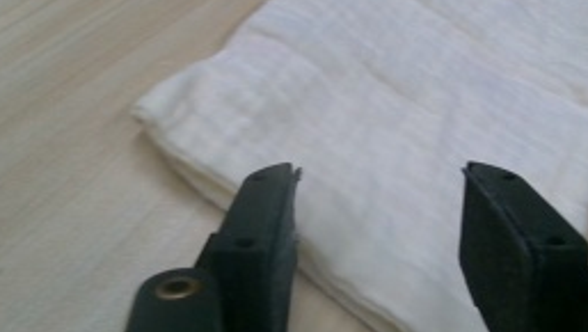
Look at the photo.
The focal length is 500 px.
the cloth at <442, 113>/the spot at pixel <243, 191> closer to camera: spot at pixel <243, 191>
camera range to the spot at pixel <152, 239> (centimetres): 13.7
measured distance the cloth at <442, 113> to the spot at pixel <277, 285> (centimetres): 12.9
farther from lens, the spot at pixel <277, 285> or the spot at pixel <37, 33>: spot at pixel <37, 33>
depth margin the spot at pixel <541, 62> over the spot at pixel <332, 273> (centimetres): 7.8
